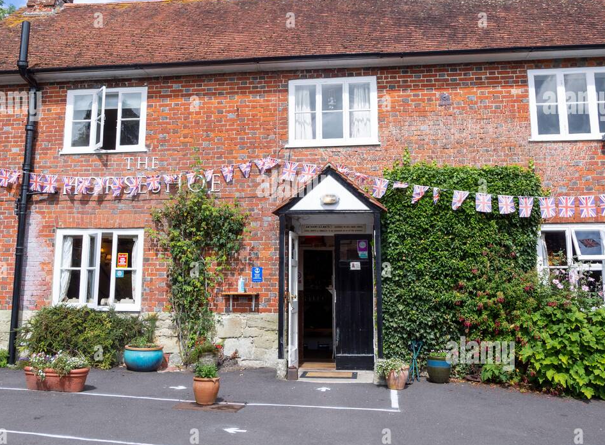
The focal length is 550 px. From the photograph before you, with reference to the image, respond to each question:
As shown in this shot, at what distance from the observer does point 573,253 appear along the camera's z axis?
10094 millimetres

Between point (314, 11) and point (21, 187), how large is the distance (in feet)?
25.1

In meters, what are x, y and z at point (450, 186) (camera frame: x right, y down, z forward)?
(2.66, -0.65, 9.98)

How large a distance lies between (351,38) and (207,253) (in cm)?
535

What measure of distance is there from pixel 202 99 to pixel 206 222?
8.56ft

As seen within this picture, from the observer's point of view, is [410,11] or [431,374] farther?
[410,11]

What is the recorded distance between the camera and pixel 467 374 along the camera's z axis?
948 centimetres

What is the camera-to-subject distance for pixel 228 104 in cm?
1115

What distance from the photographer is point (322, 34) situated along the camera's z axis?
11823 millimetres

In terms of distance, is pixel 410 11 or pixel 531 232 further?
pixel 410 11

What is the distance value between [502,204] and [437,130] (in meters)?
1.94

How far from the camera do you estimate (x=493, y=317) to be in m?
9.49

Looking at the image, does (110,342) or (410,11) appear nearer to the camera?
(110,342)

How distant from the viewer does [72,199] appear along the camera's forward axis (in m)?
11.1

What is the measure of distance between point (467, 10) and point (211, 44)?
5726 mm

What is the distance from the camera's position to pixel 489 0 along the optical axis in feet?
41.6

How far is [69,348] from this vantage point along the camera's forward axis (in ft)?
33.2

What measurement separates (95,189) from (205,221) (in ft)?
7.85

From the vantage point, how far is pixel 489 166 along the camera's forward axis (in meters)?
10.1

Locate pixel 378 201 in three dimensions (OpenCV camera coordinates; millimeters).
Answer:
(1398, -389, 10160)

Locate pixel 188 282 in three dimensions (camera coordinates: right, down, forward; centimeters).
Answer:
(-219, 115, 1053)
